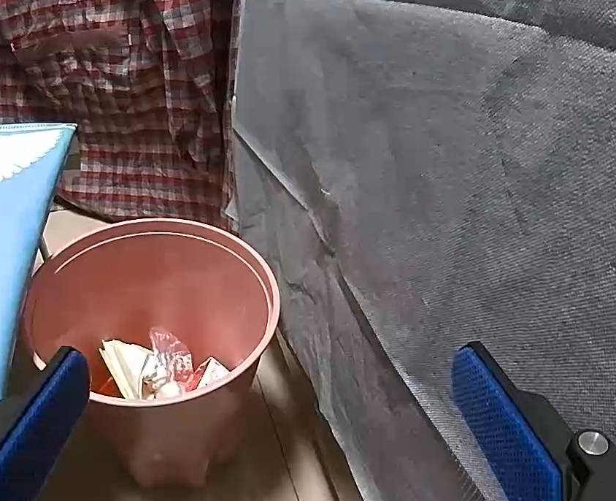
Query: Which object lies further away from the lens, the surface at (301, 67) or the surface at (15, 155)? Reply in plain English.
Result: The surface at (15, 155) sits farther back.
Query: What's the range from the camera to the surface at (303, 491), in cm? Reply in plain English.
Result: Somewhere near 52.5 centimetres.
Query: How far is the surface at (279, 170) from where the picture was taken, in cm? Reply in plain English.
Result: Somewhere near 45.1 centimetres.
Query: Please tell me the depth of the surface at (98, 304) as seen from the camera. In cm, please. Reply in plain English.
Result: About 48.5 centimetres from the camera.
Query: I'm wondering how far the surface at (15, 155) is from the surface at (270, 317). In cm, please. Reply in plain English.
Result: It comes to 40.5 centimetres.
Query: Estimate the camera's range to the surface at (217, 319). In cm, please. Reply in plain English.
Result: Its depth is about 52.9 centimetres.
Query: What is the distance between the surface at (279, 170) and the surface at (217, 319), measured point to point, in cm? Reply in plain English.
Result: Somewhere around 19.9 centimetres.
